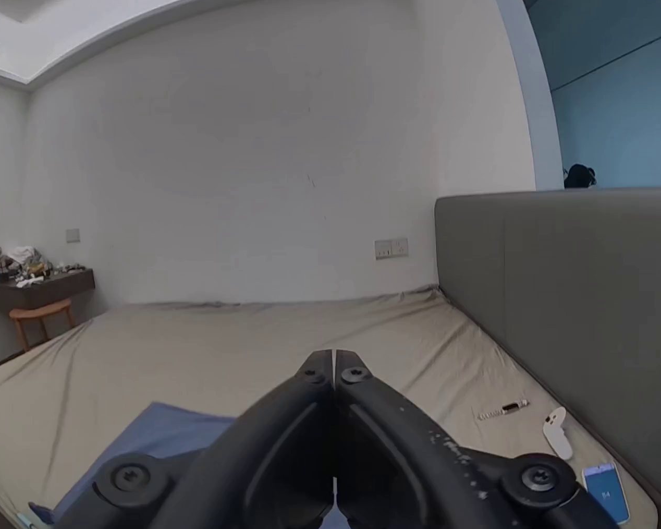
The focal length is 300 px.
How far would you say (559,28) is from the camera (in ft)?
10.110

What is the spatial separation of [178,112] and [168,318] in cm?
118.1

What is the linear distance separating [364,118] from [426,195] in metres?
0.531

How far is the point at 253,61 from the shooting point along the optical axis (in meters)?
1.376

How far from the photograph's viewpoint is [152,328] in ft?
4.258

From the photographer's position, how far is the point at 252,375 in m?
0.911

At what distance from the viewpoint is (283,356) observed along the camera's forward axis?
40.47 inches

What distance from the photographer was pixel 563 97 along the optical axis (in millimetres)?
3791

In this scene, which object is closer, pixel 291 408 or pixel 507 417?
pixel 291 408

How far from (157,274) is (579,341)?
6.475ft

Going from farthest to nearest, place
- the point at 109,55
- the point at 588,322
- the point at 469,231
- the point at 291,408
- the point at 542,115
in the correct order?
the point at 109,55 > the point at 469,231 > the point at 542,115 > the point at 588,322 > the point at 291,408

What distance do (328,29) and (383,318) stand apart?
1.584 meters

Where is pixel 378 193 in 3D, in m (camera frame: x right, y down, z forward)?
(0.250, -0.366, 1.498)

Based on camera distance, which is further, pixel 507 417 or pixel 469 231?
pixel 469 231

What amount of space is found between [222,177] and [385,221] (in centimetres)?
92.1

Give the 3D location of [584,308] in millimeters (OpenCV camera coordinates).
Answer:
(503, 106, 445)

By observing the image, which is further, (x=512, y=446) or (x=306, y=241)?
(x=306, y=241)

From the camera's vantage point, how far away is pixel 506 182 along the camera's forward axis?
815 millimetres

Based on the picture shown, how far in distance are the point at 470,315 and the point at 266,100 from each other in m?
1.474

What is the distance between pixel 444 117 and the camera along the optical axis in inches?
48.24

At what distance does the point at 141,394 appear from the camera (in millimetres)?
764

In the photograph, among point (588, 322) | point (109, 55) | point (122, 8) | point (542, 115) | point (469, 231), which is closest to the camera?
point (588, 322)

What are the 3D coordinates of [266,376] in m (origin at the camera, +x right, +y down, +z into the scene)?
(-0.206, 0.362, 0.902)
